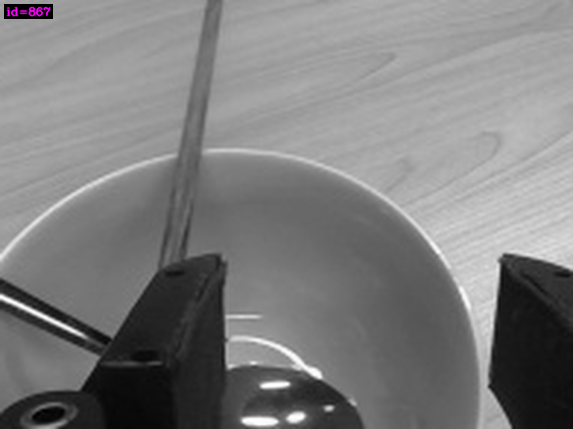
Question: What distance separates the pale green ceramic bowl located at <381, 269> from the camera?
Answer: 170 millimetres.

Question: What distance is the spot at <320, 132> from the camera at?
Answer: 274 millimetres.

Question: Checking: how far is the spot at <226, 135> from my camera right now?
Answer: 274 millimetres.

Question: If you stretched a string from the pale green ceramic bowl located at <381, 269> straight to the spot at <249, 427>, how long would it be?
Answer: 55 millimetres.

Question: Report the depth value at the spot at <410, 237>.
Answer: 158 millimetres.

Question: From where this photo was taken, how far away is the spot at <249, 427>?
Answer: 164 millimetres.

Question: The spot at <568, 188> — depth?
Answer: 255 millimetres.

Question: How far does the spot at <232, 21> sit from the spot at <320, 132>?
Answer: 84 millimetres.

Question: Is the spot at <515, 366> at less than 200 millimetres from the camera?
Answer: Yes.

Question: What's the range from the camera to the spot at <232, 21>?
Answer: 318 millimetres.

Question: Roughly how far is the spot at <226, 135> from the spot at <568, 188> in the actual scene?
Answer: 142 millimetres.

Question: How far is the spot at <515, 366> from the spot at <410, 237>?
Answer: 67 millimetres.

